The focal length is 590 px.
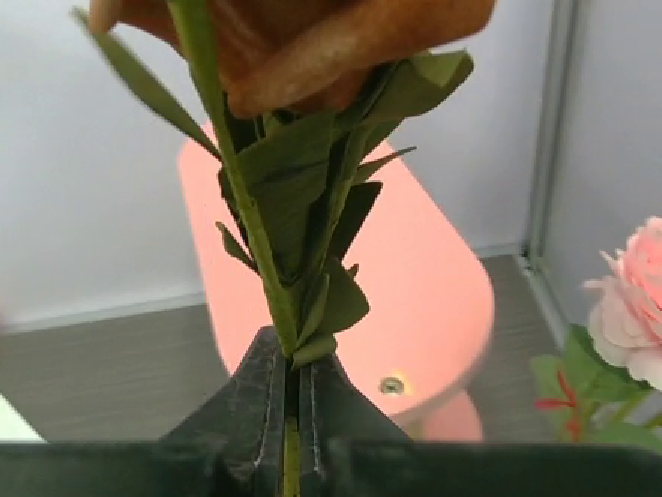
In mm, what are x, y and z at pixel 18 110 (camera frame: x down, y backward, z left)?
(-172, -717, 388)

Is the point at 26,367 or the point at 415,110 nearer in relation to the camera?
the point at 415,110

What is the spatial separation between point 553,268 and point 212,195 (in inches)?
23.01

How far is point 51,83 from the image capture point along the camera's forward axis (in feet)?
2.297

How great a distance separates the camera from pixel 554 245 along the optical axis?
2.835ft

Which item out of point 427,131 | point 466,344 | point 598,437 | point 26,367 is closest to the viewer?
point 598,437

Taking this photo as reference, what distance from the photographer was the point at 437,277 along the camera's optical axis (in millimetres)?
384

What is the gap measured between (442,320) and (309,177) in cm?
27.7

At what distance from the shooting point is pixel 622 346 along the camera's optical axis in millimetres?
197

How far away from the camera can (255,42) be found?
76 millimetres

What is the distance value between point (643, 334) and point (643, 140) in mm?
477

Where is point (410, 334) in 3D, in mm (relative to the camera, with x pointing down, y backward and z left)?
(51, -352, -47)

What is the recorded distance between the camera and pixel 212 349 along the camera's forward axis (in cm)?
83.4

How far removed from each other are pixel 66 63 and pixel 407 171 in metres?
0.458

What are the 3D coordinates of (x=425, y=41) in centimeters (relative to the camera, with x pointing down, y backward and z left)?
(-2.6, -7.4, -1.2)

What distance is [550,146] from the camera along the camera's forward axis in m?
0.803

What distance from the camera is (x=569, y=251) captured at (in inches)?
32.04

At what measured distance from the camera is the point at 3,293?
0.904 m

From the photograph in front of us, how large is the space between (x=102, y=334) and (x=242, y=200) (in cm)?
87.3

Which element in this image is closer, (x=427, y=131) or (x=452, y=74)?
(x=452, y=74)

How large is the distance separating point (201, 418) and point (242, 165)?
0.038m

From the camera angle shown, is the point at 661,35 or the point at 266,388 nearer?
the point at 266,388

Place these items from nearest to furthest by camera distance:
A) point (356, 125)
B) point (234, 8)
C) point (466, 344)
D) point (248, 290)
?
point (234, 8) → point (356, 125) → point (466, 344) → point (248, 290)
